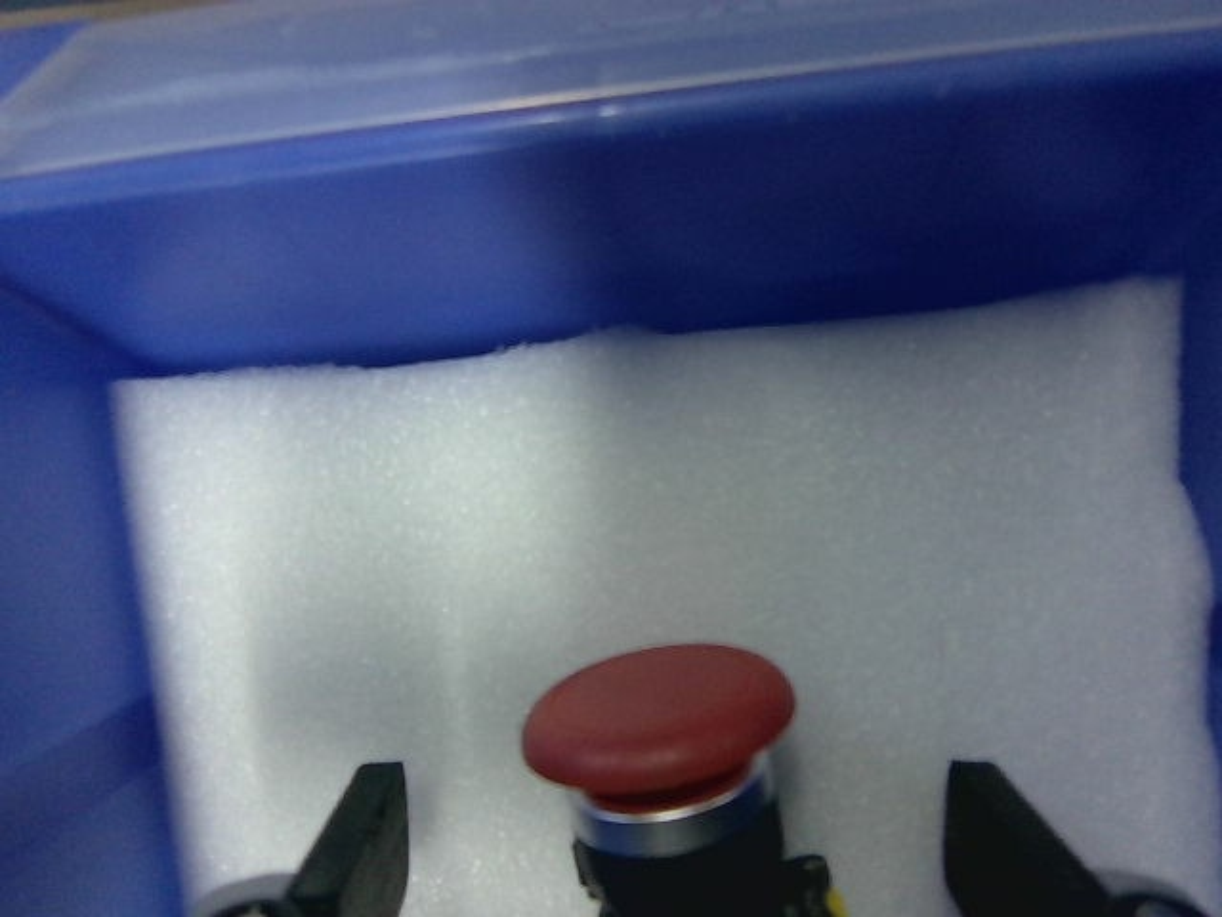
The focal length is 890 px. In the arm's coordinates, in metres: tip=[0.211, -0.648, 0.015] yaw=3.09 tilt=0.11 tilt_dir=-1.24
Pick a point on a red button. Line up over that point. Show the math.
Red button: at (661, 711)
Where the gripper would land: (684, 779)
Offset right in the image ≈ -0.003 m
Offset up in the image ≈ 0.026 m
Image right, in the arm's axes = (cos(yaw), sin(yaw)) = (cos(3.09), sin(3.09)) = (-0.999, 0.052)
Image up, in the arm's axes = (-sin(yaw), cos(yaw)) = (-0.052, -0.999)
Move = offset right × image right + offset up × image up = -0.003 × (-0.999, 0.052) + 0.026 × (-0.052, -0.999) = (0.002, -0.026) m
Target = tip + move = (0.211, -0.648) + (0.002, -0.026) = (0.213, -0.674) m
Length of the move = √(0.002² + (-0.026)²) = 0.026 m
Already lined up (within 0.02 m)? 0.026 ≥ 0.02, so no
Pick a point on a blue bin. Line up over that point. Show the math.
Blue bin: at (571, 209)
Where the gripper would land: (684, 779)
Offset right in the image ≈ -0.014 m
Offset up in the image ≈ 0.091 m
Image right, in the arm's axes = (cos(yaw), sin(yaw)) = (cos(3.09), sin(3.09)) = (-0.999, 0.052)
Image up, in the arm's axes = (-sin(yaw), cos(yaw)) = (-0.052, -0.999)
Move = offset right × image right + offset up × image up = -0.014 × (-0.999, 0.052) + 0.091 × (-0.052, -0.999) = (0.009, -0.092) m
Target = tip + move = (0.211, -0.648) + (0.009, -0.092) = (0.220, -0.740) m
Length of the move = √(0.009² + (-0.092)²) = 0.092 m
Already lined up (within 0.02 m)? 0.092 ≥ 0.02, so no
